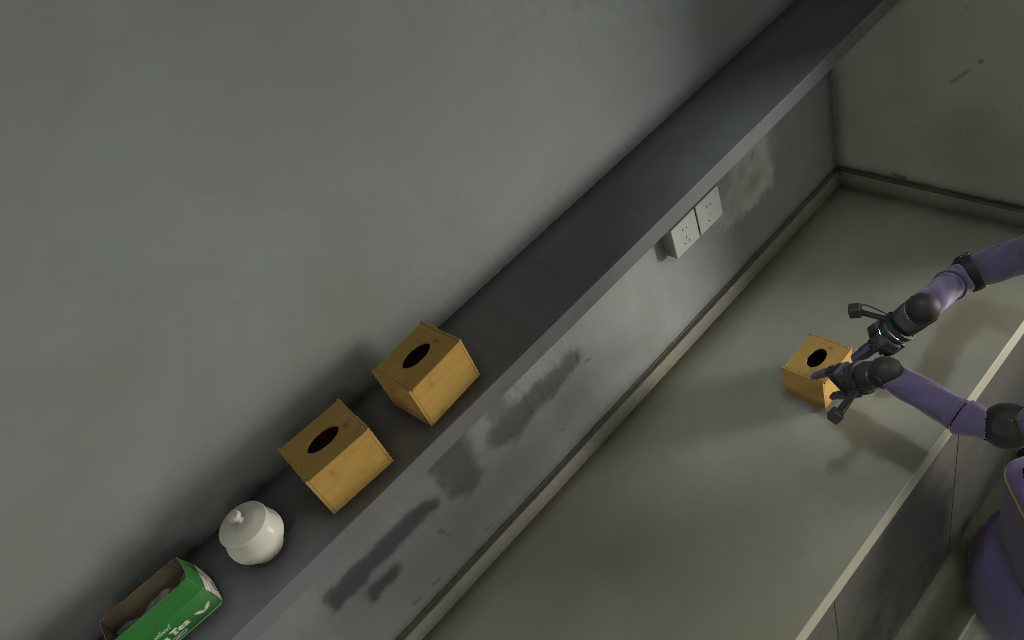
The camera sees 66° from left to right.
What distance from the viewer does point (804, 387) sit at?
175.6 centimetres

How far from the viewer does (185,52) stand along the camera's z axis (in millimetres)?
987

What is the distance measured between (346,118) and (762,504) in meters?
1.143

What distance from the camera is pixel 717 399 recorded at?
1873 millimetres

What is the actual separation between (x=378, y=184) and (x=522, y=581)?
0.944m

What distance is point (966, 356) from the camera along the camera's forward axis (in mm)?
1733

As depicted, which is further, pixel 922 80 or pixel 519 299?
pixel 922 80

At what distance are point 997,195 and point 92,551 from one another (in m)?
2.072

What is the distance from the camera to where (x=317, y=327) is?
1260 mm

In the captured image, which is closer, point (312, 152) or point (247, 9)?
point (247, 9)

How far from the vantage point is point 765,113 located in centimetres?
155.0

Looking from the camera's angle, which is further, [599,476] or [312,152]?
[599,476]

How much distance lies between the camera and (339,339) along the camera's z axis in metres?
1.297

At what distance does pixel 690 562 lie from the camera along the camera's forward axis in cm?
161.6

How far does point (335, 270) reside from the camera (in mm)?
1245

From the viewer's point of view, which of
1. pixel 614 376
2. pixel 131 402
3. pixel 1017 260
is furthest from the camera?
pixel 614 376

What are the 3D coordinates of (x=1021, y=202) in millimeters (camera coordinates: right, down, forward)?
(1232, -284, 1898)

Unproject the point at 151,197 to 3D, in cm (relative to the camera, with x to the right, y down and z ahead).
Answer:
(-46.9, -15.9, 102.1)

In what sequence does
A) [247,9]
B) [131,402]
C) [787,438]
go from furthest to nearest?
[787,438] → [131,402] → [247,9]

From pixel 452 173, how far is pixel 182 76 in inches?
18.38

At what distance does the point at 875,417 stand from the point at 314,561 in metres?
1.219

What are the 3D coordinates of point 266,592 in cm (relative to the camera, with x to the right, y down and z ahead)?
(-35.8, 39.8, 114.5)

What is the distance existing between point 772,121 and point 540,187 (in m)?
0.494
